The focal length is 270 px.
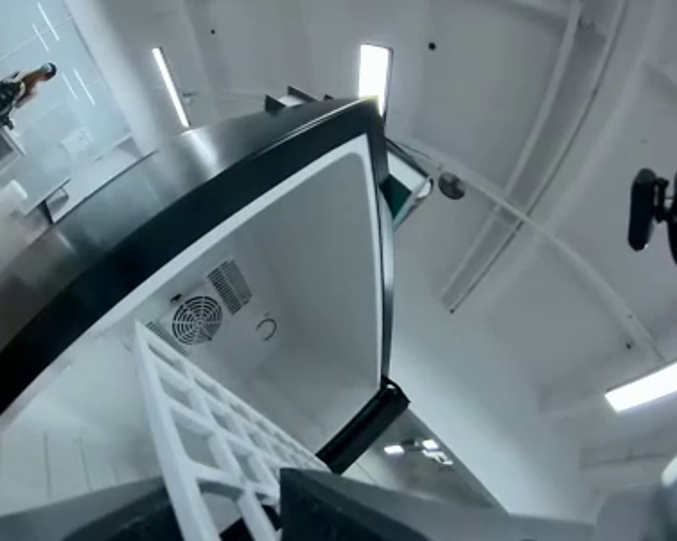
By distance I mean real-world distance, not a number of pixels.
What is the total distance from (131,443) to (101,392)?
12.0 centimetres

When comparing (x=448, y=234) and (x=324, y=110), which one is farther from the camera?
(x=448, y=234)

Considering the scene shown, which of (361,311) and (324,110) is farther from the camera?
(361,311)

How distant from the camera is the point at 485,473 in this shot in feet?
7.27

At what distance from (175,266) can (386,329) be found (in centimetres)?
27.5

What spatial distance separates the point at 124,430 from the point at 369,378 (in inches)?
16.42

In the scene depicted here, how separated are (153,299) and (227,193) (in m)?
0.25

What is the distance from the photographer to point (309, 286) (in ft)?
1.22

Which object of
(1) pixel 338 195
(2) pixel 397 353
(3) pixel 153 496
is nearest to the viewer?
(3) pixel 153 496

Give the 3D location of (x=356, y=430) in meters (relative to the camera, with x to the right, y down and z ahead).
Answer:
(0.041, 0.246, 0.388)

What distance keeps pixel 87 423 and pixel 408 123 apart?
117.21 inches

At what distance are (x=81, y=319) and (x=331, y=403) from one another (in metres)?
0.39

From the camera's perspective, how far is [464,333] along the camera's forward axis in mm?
2967

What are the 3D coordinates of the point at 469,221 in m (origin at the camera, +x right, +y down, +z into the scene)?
(1.208, -0.467, 2.608)

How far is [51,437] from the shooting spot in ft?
0.52

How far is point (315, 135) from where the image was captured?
6.38 inches

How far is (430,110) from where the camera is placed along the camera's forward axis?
7.724ft

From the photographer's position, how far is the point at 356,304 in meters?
0.32

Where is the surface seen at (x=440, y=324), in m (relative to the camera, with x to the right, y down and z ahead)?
(1.130, 0.546, 3.013)

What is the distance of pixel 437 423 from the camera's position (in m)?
2.47

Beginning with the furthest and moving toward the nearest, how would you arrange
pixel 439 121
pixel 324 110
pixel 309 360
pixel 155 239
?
pixel 439 121 > pixel 309 360 > pixel 324 110 > pixel 155 239

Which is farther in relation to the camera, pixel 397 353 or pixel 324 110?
pixel 397 353

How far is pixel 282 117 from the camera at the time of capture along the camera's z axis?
19.9 cm
